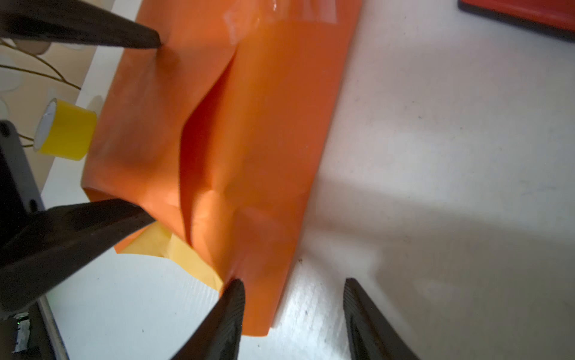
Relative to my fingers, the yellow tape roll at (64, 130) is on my left.
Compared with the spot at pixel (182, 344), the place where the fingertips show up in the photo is higher.
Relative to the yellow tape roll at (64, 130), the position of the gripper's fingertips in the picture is lower.
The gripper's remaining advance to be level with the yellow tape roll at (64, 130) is 25.7 cm.
